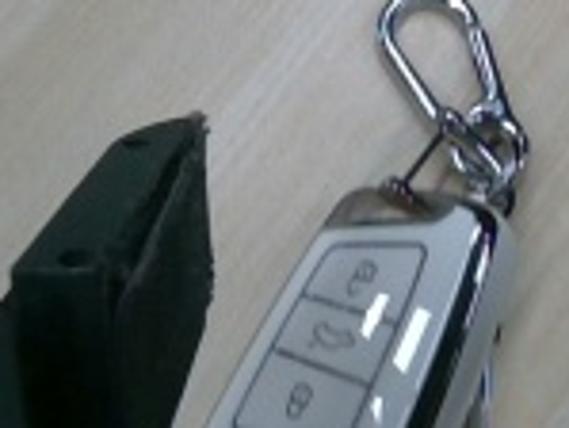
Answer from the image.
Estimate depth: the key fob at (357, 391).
132 millimeters.

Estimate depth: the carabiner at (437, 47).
170 millimeters.

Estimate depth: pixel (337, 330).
139 millimeters.

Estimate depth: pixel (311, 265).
149 millimeters.

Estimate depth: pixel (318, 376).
138 millimeters.

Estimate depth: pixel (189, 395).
159 millimeters.

